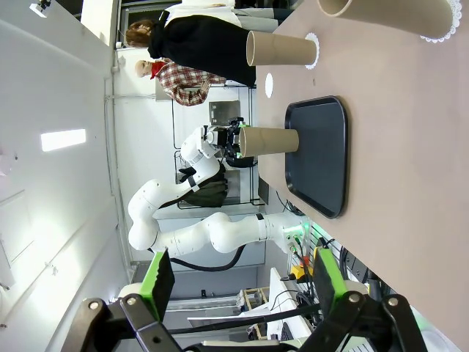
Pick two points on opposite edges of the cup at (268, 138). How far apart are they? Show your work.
Real size: about 7.1 cm
Edge pixels: (267, 127), (270, 153)
Apparent size = sqrt((270 - 267)^2 + (153 - 127)^2) = 26 px
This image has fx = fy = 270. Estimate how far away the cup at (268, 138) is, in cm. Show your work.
Distance from the camera = focal length * real size / apparent size = 270 * 7.1 / 26 = 73.7 cm
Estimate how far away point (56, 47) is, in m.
2.268
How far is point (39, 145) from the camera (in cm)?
215.8
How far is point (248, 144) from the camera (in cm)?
67.6
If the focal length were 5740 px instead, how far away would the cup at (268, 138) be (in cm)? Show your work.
Distance from the camera = focal length * real size / apparent size = 5740 * 7.1 / 26 = 1567.5 cm
